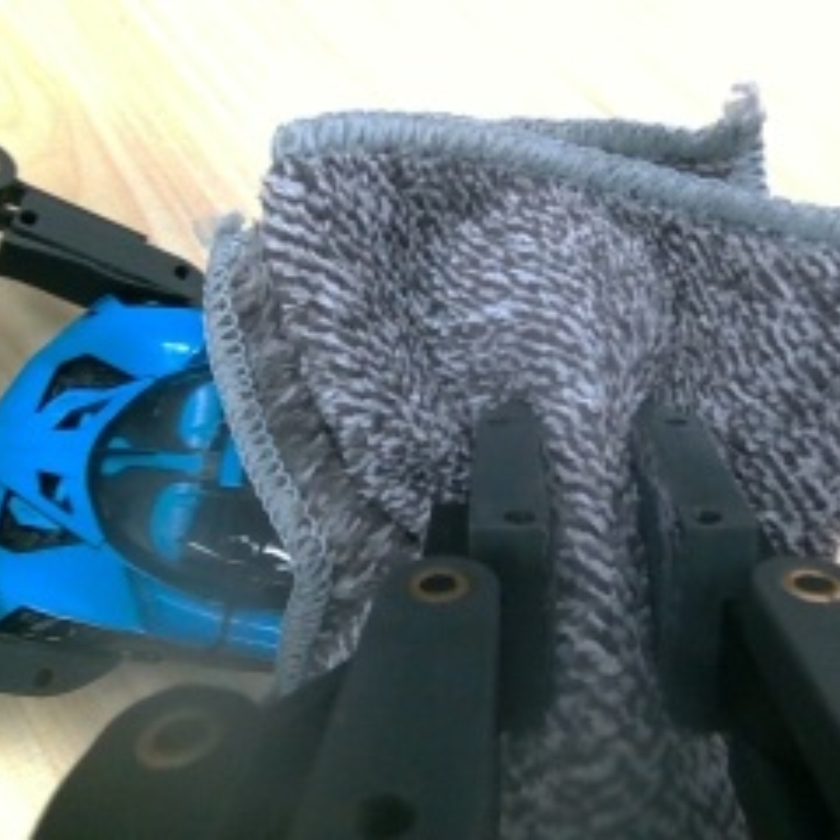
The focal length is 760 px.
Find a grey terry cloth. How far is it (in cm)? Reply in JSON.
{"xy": [565, 267], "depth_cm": 9.2}
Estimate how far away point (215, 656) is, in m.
0.126
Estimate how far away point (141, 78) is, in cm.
19.8
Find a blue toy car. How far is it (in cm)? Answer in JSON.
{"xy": [117, 547], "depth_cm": 13.0}
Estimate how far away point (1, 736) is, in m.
0.142
